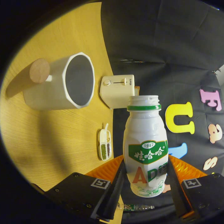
**At what distance from the camera does point (220, 95) appear?
1. 19.7 cm 2. 79.7 cm 3. 9.8 cm 4. 39.6 cm**
2

**Depth of the cream toaster located at (117, 90) from the viewer?
1. 220.1 cm 2. 26.6 cm 3. 53.8 cm 4. 108.8 cm**
3

**Please identify which of point (121, 164) and the white yogurt-drink bottle located at (145, 146) is nearest the camera.
1. point (121, 164) 2. the white yogurt-drink bottle located at (145, 146)**
2

